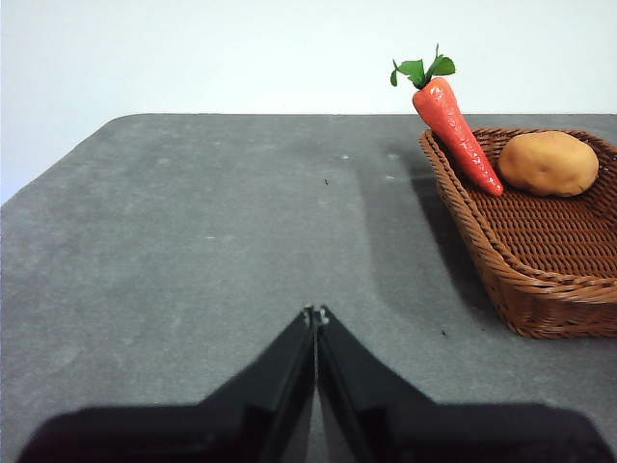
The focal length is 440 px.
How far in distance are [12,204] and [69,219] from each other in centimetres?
7.7

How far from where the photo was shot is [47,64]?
2.229 ft

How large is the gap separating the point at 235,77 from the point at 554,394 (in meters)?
0.620

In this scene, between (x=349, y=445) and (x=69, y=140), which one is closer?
(x=349, y=445)

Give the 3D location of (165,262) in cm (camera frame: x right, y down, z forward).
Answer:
(-12.6, 2.6, 36.7)

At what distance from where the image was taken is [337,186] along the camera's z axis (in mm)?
499

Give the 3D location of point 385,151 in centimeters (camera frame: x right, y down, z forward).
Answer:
(9.4, -10.9, 59.6)

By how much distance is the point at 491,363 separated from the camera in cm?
28.0

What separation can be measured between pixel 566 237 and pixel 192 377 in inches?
12.96

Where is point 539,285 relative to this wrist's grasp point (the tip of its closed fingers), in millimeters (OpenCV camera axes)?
(126, 3, 115)

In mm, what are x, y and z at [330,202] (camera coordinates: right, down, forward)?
(15, -32, 466)

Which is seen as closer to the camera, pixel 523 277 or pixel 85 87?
pixel 523 277

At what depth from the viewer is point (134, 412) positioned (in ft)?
0.186

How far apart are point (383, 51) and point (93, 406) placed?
63.0 centimetres

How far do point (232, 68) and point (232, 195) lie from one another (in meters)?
0.313

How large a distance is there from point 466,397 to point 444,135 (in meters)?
0.286

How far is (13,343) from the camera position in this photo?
28.7 cm

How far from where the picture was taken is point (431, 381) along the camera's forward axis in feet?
0.878

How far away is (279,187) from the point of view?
0.494m

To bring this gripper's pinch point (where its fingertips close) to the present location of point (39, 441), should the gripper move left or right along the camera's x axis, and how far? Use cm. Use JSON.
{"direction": "left", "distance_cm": 3.3}

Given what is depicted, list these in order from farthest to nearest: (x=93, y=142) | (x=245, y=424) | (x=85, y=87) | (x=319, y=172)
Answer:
(x=85, y=87) > (x=93, y=142) > (x=319, y=172) > (x=245, y=424)

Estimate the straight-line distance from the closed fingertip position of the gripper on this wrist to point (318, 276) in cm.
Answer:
22.3

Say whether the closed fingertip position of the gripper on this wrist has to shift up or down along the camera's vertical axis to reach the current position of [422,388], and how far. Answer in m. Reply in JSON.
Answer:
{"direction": "down", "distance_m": 0.067}

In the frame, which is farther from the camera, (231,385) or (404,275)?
(404,275)

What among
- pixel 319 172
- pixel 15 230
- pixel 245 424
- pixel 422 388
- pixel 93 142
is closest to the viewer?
pixel 245 424

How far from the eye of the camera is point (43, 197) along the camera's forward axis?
0.463 metres

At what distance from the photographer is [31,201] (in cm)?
45.6
